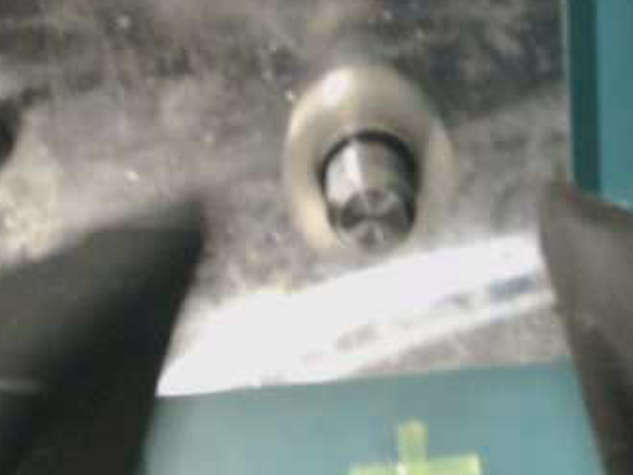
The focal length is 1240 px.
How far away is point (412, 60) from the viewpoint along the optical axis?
20.2cm

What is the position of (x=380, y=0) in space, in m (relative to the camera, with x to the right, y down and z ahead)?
(0.010, -0.038, 0.199)

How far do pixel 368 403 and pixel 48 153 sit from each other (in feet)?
0.280

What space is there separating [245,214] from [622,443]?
9.5 centimetres

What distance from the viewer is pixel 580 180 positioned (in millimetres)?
236

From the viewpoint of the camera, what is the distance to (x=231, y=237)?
8.43 inches

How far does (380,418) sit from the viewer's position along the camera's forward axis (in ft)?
0.835

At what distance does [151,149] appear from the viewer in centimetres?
20.9

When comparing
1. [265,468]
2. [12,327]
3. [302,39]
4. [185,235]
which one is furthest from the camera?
[265,468]

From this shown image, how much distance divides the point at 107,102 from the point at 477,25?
6.2 centimetres

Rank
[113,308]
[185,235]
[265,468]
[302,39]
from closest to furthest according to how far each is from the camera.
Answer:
[113,308]
[185,235]
[302,39]
[265,468]

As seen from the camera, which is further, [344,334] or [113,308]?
[344,334]

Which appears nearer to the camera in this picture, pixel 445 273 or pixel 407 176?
pixel 407 176

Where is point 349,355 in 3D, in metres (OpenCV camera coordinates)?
(0.006, 0.021, 0.222)

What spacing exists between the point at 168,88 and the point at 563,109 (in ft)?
0.215

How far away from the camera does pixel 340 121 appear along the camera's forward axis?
175 millimetres

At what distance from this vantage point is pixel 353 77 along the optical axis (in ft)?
0.600

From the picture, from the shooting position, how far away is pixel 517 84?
0.666 feet

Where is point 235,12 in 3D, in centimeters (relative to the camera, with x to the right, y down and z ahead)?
(-1.3, -3.6, 20.0)

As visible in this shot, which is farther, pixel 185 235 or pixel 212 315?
pixel 212 315

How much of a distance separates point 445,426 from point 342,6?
0.318 feet

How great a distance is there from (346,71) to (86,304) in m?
0.078

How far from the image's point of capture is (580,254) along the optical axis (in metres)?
0.147
